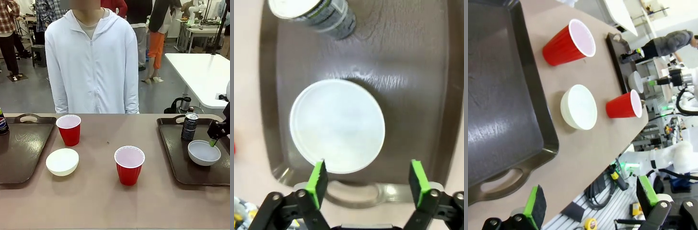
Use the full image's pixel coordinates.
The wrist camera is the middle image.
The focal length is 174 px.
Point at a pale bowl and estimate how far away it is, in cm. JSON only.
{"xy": [337, 125], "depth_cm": 23.7}
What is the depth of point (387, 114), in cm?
23.8
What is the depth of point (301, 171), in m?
0.283
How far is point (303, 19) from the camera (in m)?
0.111
